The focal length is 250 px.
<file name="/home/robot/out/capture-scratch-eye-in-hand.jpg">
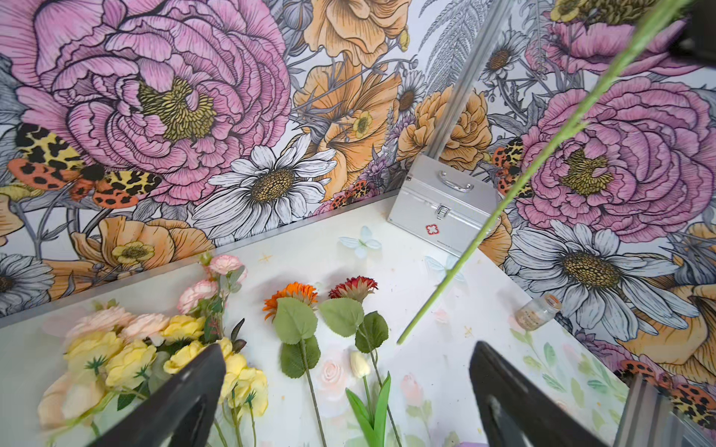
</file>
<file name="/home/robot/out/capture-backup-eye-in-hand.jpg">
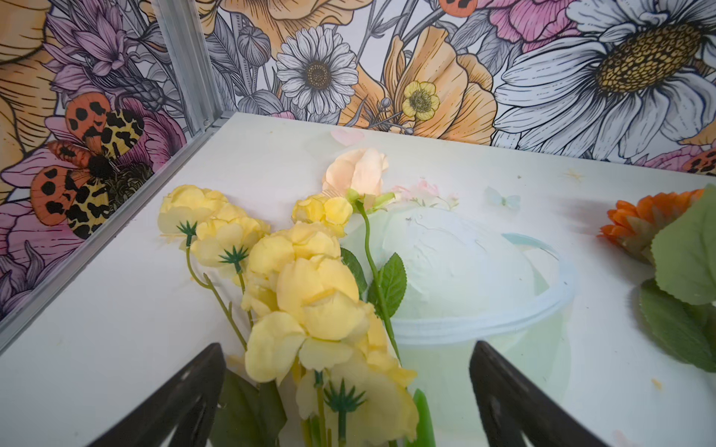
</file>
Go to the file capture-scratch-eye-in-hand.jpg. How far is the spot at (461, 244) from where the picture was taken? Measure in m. The depth is 0.70 m.
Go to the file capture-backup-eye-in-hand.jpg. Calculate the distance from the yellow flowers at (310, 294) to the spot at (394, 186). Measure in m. It's about 0.22 m.
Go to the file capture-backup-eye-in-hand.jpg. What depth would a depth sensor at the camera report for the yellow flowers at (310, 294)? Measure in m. 0.10 m or so.
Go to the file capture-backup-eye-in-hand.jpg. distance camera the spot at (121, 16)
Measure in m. About 0.28 m.
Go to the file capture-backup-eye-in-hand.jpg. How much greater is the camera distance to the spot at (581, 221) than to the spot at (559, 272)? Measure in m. 0.05 m farther.
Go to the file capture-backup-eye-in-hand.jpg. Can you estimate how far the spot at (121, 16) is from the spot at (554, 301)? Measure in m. Approximately 0.51 m.
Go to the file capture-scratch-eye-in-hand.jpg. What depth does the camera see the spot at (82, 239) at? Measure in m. About 0.41 m from the camera.
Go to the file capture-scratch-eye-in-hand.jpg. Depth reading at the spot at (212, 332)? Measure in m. 0.41 m from the camera.
